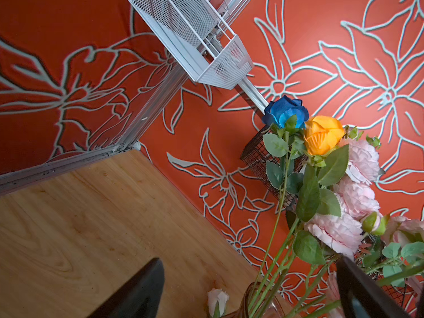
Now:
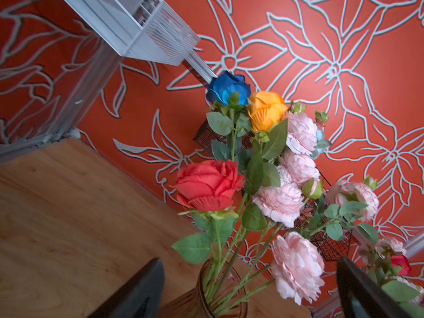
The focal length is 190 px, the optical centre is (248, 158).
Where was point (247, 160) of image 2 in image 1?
[299, 184]
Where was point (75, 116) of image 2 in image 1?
[140, 130]
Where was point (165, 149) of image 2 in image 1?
[210, 165]
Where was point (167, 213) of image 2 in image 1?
[205, 227]
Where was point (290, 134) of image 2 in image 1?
[350, 162]
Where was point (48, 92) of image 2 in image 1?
[124, 109]
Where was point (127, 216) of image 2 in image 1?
[172, 225]
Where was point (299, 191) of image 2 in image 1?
[359, 224]
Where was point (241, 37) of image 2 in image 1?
[291, 64]
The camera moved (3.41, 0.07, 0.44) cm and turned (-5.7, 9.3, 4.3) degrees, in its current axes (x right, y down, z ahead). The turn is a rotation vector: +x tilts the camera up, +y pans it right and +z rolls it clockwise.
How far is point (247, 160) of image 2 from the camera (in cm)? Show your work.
Same point in image 1: (299, 184)
Lens distortion: small
Corrected for the turn = (299, 184) rotated by (5.7, -9.3, -4.3) degrees = (268, 162)
Parallax in x = 268 - 247 = 21 px
Pixels from centre = 268 - 248 = 20 px
Depth = (focal length · move right - pixels from centre · move ahead) / parallax = (190 · 3.41 - 20 · 0.44) / 21 = (647.9 - 8.8) / 21 = 639.1 / 21 = 30.4 cm
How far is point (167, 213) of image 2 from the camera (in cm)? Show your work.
Same point in image 1: (205, 227)
Lens distortion: small
Corrected for the turn = (205, 227) rotated by (5.7, -9.3, -4.3) degrees = (178, 213)
Parallax in x = 178 - 167 = 11 px
Pixels from centre = 178 - 248 = -70 px
Depth = (focal length · move right - pixels from centre · move ahead) / parallax = (190 · 3.41 - (-70) · 0.44) / 11 = (647.9 - (-30.8)) / 11 = 678.7 / 11 = 61.7 cm
